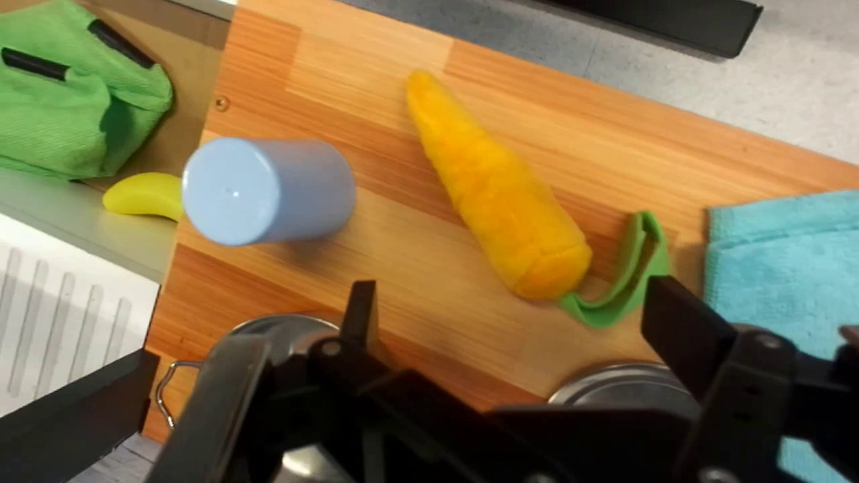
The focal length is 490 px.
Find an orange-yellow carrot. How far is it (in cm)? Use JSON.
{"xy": [499, 200], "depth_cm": 19.3}
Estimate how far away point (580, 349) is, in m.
0.227
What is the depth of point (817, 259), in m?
0.188
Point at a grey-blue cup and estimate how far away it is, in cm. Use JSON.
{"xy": [268, 190], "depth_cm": 17.5}
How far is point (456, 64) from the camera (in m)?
0.229
